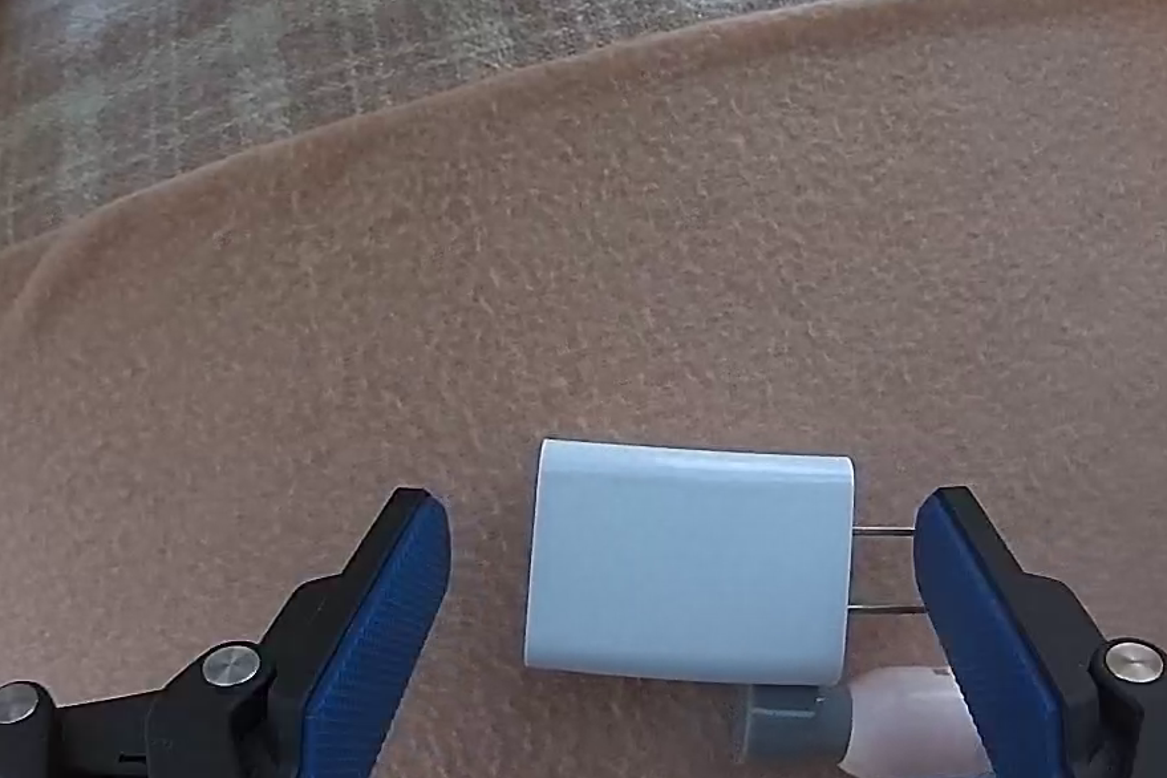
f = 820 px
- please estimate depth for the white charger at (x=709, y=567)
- Somewhere near 0.109 m.
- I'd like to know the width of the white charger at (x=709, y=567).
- 0.045 m, roughly.
